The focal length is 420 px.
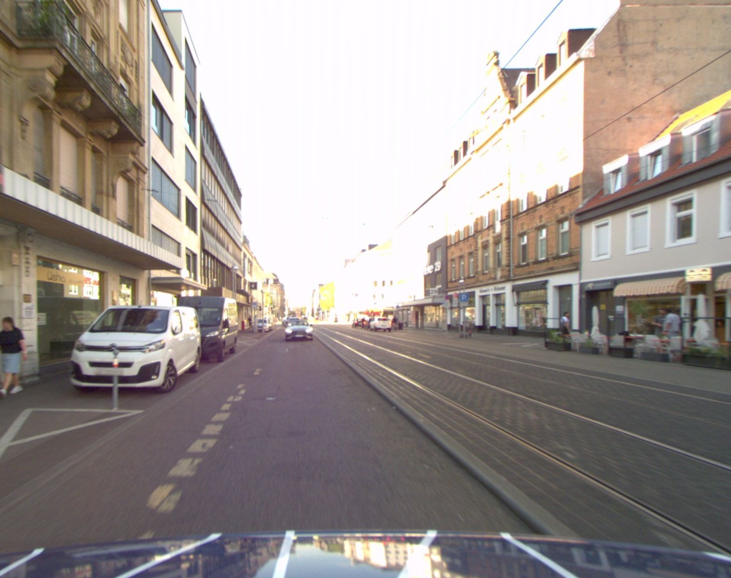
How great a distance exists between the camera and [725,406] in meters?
8.39

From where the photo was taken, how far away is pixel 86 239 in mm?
9571

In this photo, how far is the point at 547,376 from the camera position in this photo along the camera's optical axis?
466 inches

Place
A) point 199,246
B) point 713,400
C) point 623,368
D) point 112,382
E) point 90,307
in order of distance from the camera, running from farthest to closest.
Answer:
1. point 199,246
2. point 623,368
3. point 90,307
4. point 713,400
5. point 112,382

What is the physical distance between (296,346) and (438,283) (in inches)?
1194

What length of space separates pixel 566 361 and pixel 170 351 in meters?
14.4

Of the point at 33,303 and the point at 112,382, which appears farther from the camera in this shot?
the point at 33,303

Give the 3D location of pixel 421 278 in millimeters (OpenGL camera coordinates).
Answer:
(6621, 1162, -56925)

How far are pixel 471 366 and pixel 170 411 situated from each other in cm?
944

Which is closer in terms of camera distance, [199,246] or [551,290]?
[199,246]

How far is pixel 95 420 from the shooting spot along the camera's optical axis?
20.1 feet

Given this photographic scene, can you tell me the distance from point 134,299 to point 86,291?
8.94ft

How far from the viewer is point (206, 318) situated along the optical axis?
15.5m

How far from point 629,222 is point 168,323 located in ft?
75.5

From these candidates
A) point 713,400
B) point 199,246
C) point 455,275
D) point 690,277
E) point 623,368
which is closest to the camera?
point 713,400

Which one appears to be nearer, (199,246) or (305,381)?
(305,381)

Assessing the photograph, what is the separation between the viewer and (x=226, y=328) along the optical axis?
1460 cm

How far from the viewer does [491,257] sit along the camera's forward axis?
37.5 metres

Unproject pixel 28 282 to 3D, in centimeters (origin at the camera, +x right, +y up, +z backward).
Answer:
(-805, 19, -875)

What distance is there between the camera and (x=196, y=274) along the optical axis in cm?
2748

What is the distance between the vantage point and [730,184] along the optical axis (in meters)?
19.0

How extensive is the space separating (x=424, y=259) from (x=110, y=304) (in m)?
45.5

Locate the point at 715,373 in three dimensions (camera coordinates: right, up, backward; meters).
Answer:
(9.78, -2.50, -13.95)
